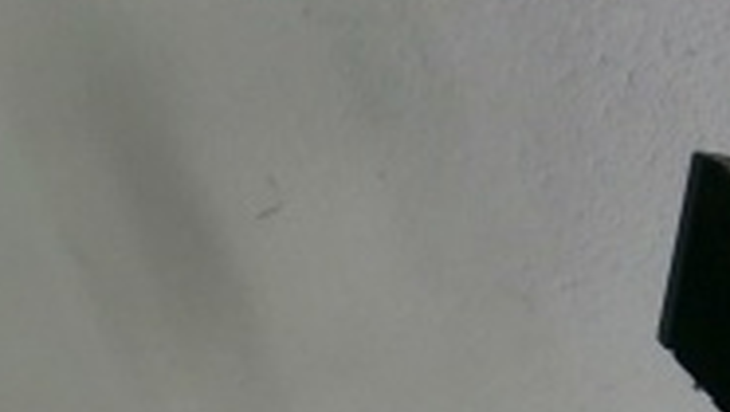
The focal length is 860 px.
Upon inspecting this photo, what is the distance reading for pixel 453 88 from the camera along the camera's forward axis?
0.534 feet

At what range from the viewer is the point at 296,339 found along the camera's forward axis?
0.17 metres

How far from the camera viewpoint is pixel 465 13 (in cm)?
15.9

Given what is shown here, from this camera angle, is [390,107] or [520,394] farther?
[520,394]

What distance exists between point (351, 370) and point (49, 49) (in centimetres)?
8.6

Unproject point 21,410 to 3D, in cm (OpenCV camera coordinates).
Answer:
(-6.9, 4.2, 16.5)

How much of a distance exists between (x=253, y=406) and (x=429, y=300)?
4.1 cm

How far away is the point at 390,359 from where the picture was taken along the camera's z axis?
0.578ft

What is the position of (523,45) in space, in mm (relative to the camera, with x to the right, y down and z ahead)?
(28, -30, 163)

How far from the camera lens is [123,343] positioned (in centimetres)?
16.5

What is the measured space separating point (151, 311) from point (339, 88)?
57mm

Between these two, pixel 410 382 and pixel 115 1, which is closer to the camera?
pixel 115 1

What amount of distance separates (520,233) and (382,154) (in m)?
0.03

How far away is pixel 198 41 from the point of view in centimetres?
15.1

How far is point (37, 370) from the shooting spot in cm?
16.3

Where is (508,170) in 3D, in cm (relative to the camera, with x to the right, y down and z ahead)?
(2.6, -0.7, 16.9)

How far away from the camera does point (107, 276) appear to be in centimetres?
16.0

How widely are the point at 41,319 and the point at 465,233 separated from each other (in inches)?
3.31

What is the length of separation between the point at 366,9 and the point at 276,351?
6.9cm

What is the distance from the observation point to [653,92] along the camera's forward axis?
0.559 feet

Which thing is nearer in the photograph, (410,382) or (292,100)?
(292,100)
